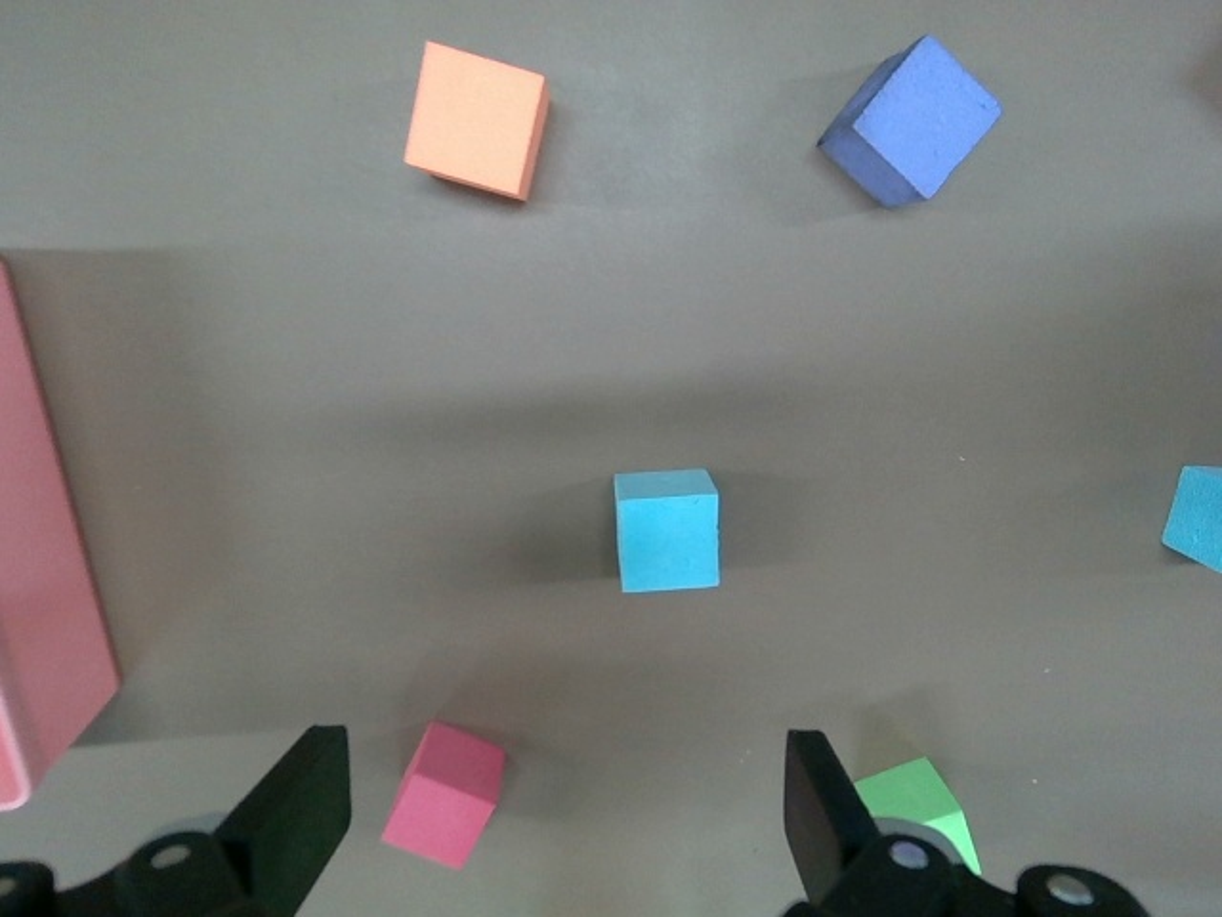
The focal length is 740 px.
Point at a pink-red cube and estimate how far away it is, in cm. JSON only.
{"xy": [447, 797], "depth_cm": 48.4}
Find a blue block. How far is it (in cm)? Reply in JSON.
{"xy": [919, 115], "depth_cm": 38.4}
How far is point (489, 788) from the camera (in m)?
0.503
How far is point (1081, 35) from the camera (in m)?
0.436
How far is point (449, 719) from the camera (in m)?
0.537
